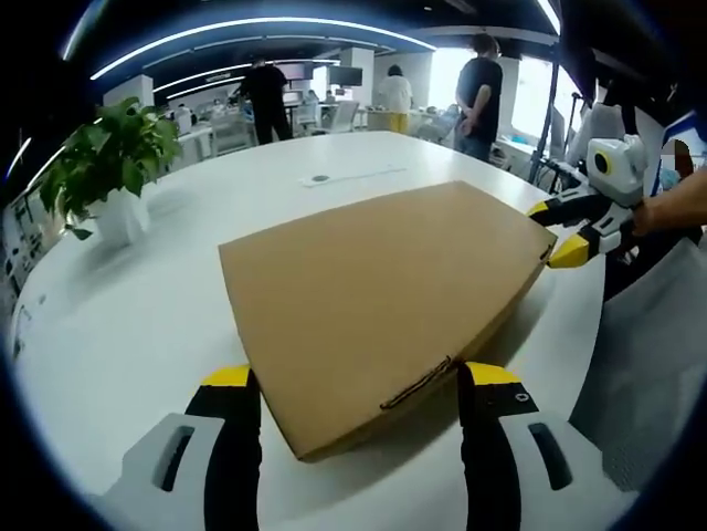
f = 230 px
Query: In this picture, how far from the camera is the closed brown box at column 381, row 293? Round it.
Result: ~12 cm
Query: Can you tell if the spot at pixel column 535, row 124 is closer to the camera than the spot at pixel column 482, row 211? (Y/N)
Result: N
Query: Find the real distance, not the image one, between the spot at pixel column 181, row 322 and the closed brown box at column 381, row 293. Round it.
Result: ~23 cm
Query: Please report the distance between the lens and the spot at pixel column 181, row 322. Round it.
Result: ~20 cm
